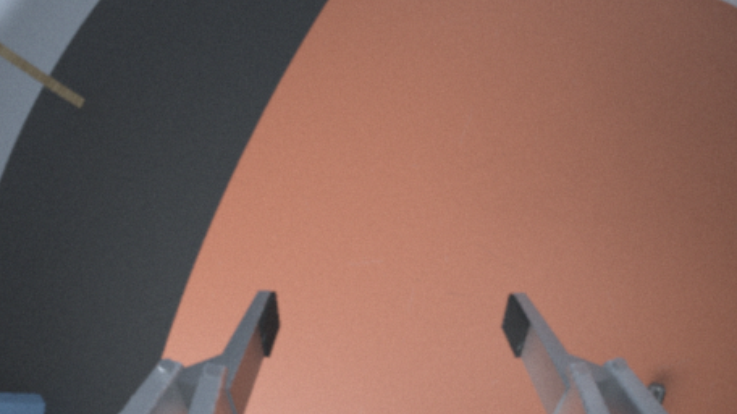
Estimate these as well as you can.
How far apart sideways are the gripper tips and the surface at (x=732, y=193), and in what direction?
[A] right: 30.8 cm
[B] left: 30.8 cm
A
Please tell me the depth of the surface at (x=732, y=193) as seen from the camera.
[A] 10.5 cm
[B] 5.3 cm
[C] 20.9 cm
C
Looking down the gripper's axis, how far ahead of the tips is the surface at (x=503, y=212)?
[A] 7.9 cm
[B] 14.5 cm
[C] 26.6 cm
B
